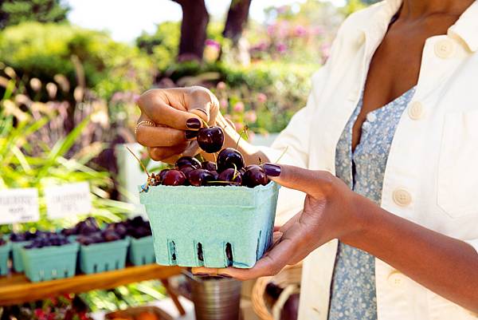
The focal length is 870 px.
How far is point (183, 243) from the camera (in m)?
0.842
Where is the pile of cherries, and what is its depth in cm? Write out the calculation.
Pixel: (209, 169)
Endpoints: (149, 177), (260, 166)
Apparent span = √((260 - 149)² + (177 - 166)²) = 112 px
True span ≈ 11.0 cm
Depth = focal length × true span / apparent span = 870 × 11.0 / 112 = 85.4 cm
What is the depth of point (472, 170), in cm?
97.2
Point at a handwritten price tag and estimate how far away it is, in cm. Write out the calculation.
Pixel: (68, 199)
Endpoints: (46, 203), (90, 195)
Apparent span = √((90 - 46)² + (203 - 195)²) = 45 px
True span ≈ 8.5 cm
Depth = focal length × true span / apparent span = 870 × 8.5 / 45 = 164.3 cm
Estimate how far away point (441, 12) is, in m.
1.115
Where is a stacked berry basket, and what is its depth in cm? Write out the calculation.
Pixel: (211, 208)
Endpoints: (150, 221), (276, 195)
Apparent span = √((276 - 150)² + (221 - 195)²) = 129 px
True span ≈ 12.3 cm
Depth = focal length × true span / apparent span = 870 × 12.3 / 129 = 83.0 cm
